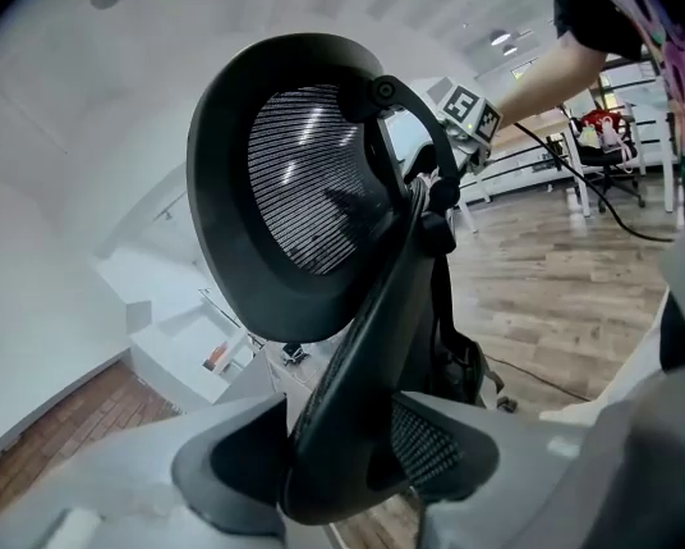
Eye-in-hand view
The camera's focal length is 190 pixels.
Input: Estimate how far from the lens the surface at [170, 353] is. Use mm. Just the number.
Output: 1064
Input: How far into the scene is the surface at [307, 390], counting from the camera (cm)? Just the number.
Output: 112.6
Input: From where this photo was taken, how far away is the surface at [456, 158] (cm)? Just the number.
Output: 28.6
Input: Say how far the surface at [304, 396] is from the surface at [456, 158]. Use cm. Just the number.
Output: 135.3
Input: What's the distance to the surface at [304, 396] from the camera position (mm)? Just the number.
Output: 1090
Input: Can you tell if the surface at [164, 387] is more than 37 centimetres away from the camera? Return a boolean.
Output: True
